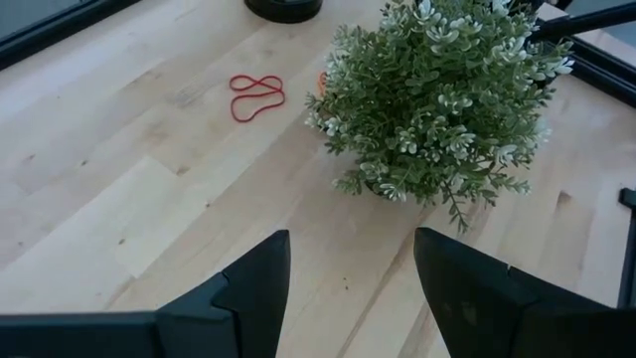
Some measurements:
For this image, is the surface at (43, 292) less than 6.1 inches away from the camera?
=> no
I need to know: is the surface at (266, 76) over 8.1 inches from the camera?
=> yes
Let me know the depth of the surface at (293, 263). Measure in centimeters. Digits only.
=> 31.6
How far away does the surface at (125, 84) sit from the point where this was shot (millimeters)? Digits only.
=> 384
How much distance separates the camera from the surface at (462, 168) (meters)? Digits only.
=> 0.238
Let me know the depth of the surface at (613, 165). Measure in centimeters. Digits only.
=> 45.0
